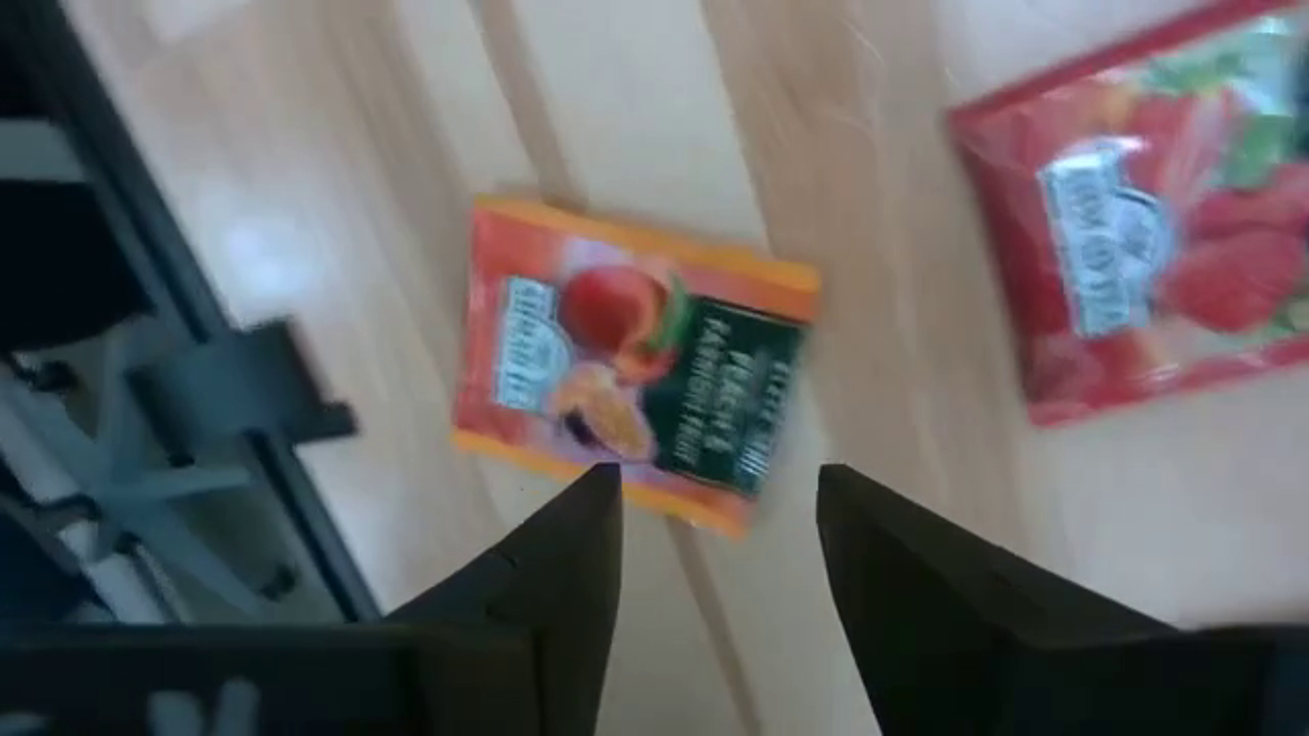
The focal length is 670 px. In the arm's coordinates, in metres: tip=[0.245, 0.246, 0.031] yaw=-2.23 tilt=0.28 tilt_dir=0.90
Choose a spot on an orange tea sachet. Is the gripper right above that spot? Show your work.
Orange tea sachet: at (628, 366)
Going straight down, the gripper lands at: (754, 397)
Gap right in the picture: about -0.028 m
Gap up in the picture: about 0.005 m
Picture right, in the arm's axes = (cos(yaw), sin(yaw)) = (cos(-2.23), sin(-2.23)) = (-0.612, -0.790)
Picture up, in the arm's axes = (-sin(yaw), cos(yaw)) = (0.790, -0.612)
Move = gap right * picture right + gap up * picture up = -0.028 * (-0.612, -0.790) + 0.005 * (0.790, -0.612) = (0.021, 0.019) m
Goal = tip + move = (0.245, 0.246) + (0.021, 0.019) = (0.266, 0.265) m
Length of the move = sqrt(0.021^2 + 0.019^2) = 0.028 m
Lined up (within 0.02 m)? 0.028 >= 0.02, so no
